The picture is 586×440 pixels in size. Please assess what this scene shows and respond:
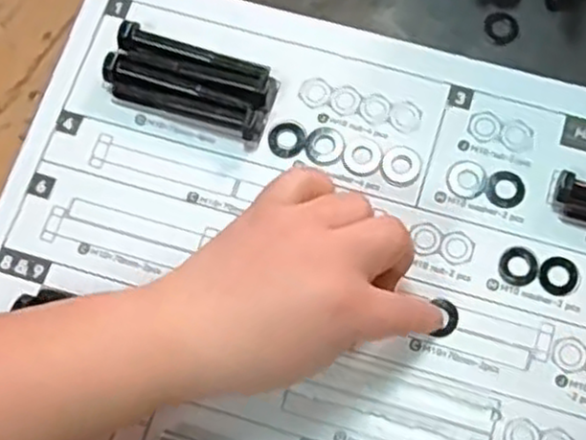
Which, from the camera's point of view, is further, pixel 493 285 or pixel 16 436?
pixel 493 285

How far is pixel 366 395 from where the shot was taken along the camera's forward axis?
0.34 m

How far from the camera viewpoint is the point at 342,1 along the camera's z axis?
1.391 feet

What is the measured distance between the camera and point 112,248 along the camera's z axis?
1.258ft

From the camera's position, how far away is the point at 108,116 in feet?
1.33

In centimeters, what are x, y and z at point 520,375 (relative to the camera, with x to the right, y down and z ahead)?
(10.8, 7.4, 33.9)

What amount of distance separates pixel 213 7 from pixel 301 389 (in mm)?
222

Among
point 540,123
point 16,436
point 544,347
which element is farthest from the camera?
point 540,123

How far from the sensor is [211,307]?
29.1cm

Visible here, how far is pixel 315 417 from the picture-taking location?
34.3 centimetres

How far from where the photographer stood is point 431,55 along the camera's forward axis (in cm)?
39.8

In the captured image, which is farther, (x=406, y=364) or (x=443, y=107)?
(x=443, y=107)

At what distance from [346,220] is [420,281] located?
2.83 inches

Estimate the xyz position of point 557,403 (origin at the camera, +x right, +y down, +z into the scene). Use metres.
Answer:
(0.124, 0.086, 0.331)

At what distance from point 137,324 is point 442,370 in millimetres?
147

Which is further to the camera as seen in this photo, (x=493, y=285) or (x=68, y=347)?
(x=493, y=285)

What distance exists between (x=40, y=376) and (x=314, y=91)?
0.20m

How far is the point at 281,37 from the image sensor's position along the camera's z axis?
41.4cm

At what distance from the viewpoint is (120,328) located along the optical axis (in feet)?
0.93

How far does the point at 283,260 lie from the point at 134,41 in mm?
173

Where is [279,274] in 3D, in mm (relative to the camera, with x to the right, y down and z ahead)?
(-5, 22, 294)

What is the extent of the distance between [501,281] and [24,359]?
0.21m

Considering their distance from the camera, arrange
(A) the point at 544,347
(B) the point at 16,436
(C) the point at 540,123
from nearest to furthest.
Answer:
(B) the point at 16,436 < (A) the point at 544,347 < (C) the point at 540,123
